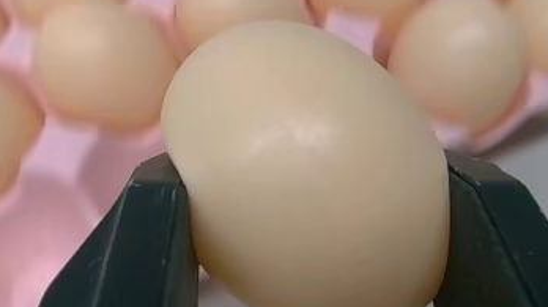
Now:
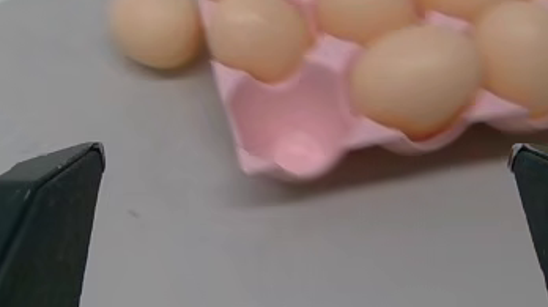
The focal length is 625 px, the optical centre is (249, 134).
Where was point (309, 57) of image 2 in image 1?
[28, 162]
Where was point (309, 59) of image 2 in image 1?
[28, 165]
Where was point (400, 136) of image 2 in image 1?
hidden
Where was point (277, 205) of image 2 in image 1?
out of view
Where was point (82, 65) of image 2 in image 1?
out of view
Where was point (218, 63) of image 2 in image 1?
out of view
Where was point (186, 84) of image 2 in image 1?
out of view
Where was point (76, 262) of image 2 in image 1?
on the gripper
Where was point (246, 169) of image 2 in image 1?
out of view
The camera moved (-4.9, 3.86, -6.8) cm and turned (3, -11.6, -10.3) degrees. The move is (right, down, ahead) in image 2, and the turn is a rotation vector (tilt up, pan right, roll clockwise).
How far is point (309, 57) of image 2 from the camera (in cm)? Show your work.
In image 1: (28, 162)
Lens distortion: small
Corrected for the turn = (28, 162) rotated by (-3, 11.6, 10.3) degrees = (157, 166)
Shift in x = 157 - 309 = -152 px
Pixels from centre = 157 - 249 = -92 px
Depth = (focal length · move right - pixels from centre · move ahead) / shift = (625 · (-4.9) - (-92) · (-6.8)) / (-152) = (-3062.5 - 625.6) / (-152) = -3688.1 / (-152) = 24.3 cm
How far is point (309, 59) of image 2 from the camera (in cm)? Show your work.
In image 1: (28, 165)
Lens distortion: small
Corrected for the turn = (28, 165) rotated by (-3, 11.6, 10.3) degrees = (157, 168)
Shift in x = 157 - 309 = -152 px
Pixels from centre = 157 - 249 = -92 px
Depth = (focal length · move right - pixels from centre · move ahead) / shift = (625 · (-4.9) - (-92) · (-6.8)) / (-152) = (-3062.5 - 625.6) / (-152) = -3688.1 / (-152) = 24.3 cm
